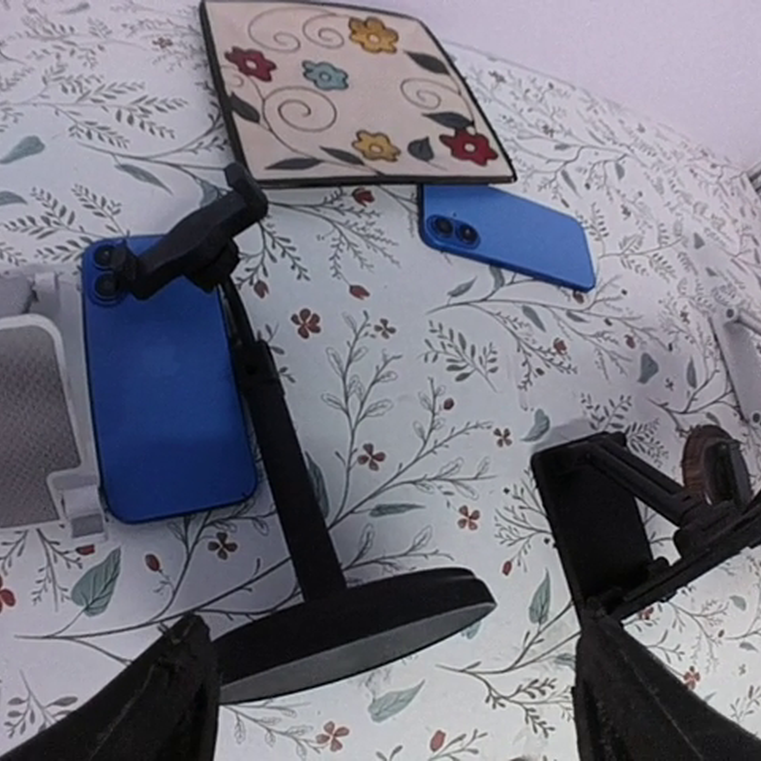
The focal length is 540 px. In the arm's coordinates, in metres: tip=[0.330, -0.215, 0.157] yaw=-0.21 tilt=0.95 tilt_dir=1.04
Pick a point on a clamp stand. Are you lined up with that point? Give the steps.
Clamp stand: at (347, 630)
Spot straight below the gripper: (327, 635)
Gap right in the image ≈ 0.006 m
Gap up in the image ≈ 0.002 m
Image right, in the arm's axes = (cos(yaw), sin(yaw)) = (cos(-0.21), sin(-0.21)) = (0.978, -0.208)
Image up, in the arm's axes = (-sin(yaw), cos(yaw)) = (0.208, 0.978)
Move = gap right × image right + gap up × image up = 0.006 × (0.978, -0.208) + 0.002 × (0.208, 0.978) = (0.006, 0.001) m
Goal = tip + move = (0.330, -0.215) + (0.006, 0.001) = (0.336, -0.214) m
Length of the move = √(0.006² + 0.001²) = 0.006 m
Lined up (within 0.02 m)? 0.006 < 0.02, so yes
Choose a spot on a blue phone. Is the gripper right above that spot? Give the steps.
Blue phone: at (482, 222)
Spot straight below the gripper: (327, 635)
Gap right in the image ≈ 0.126 m
Gap up in the image ≈ 0.256 m
Image right, in the arm's axes = (cos(yaw), sin(yaw)) = (cos(-0.21), sin(-0.21)) = (0.978, -0.208)
Image up, in the arm's axes = (-sin(yaw), cos(yaw)) = (0.208, 0.978)
Move = gap right × image right + gap up × image up = 0.126 × (0.978, -0.208) + 0.256 × (0.208, 0.978) = (0.176, 0.224) m
Goal = tip + move = (0.330, -0.215) + (0.176, 0.224) = (0.506, 0.009) m
Length of the move = √(0.176² + 0.224²) = 0.285 m
Lined up (within 0.02 m)? 0.285 ≥ 0.02, so no
